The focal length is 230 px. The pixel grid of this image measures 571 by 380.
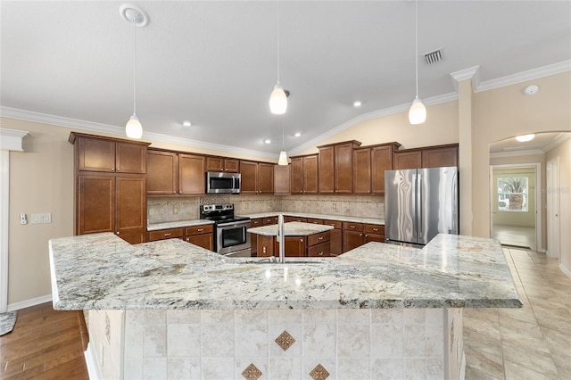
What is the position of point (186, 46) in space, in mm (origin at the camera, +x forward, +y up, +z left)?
(2242, 1376, 956)

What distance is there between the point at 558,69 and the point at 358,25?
8.41 ft

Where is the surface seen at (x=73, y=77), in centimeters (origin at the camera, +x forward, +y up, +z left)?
(250, 121, 227)

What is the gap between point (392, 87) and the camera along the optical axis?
3.38 meters

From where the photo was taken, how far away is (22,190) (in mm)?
2982

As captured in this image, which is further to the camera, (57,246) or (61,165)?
(61,165)

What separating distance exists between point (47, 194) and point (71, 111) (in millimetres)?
1168

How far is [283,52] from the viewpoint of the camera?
2436 millimetres

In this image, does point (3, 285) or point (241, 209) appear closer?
point (3, 285)

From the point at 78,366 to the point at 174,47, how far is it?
9.86 feet

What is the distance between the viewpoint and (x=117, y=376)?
3.25 ft

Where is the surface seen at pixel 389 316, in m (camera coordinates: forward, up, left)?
(0.90, -0.49, -0.40)

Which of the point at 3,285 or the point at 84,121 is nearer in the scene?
the point at 3,285

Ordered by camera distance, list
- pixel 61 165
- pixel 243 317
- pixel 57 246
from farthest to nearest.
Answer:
pixel 61 165 → pixel 57 246 → pixel 243 317

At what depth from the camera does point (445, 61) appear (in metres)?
2.68

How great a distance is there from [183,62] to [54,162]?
243cm

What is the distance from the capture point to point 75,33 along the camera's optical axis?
1.95 m

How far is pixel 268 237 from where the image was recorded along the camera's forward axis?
3168 mm

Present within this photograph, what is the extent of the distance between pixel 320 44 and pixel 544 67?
8.91 feet

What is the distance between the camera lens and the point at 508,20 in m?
2.06

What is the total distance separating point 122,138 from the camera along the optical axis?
3.65 metres

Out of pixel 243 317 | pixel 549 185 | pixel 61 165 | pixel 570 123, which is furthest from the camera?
pixel 549 185

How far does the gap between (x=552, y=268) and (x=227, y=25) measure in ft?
20.9
